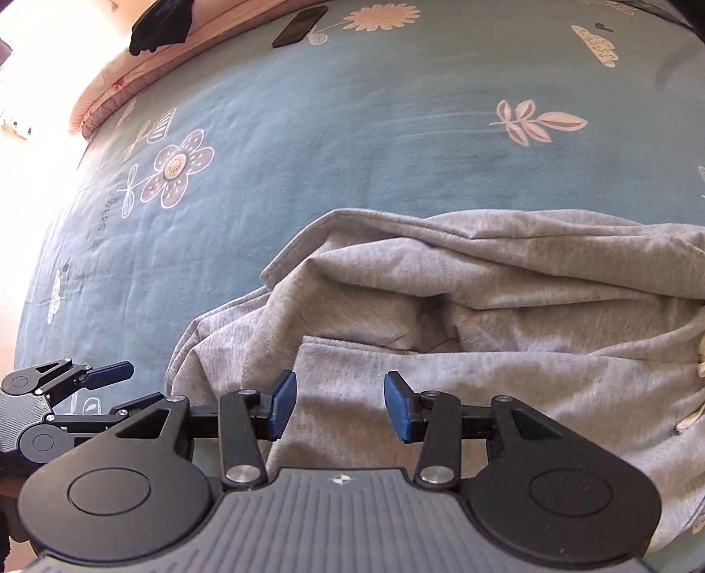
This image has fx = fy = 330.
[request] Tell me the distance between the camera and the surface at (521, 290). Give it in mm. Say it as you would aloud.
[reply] Two hundred twenty-nine millimetres
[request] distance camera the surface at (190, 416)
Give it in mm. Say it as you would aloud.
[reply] Eighty-three millimetres
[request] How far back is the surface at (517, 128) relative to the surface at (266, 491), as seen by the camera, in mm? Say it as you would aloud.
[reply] Two hundred thirty-three millimetres
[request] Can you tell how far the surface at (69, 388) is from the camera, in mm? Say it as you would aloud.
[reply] Two hundred ten millimetres
